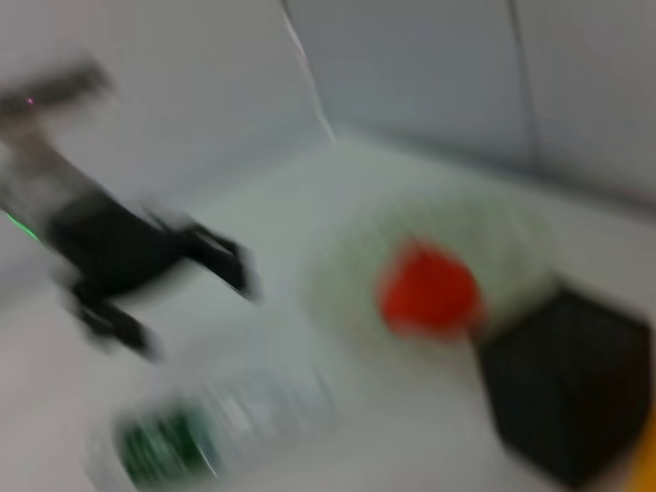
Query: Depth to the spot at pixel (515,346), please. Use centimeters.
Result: Somewhere near 38.9 cm.
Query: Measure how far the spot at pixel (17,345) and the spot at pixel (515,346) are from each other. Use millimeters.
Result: Around 620 mm.
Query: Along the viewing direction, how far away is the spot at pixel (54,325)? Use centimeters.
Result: The camera is 80.7 cm from the spot at pixel (54,325).
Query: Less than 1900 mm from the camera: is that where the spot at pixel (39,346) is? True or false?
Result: True.
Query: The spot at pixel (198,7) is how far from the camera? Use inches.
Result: Looks like 35.0 in.
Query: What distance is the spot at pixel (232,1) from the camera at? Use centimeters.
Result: Looks like 91.0 cm.
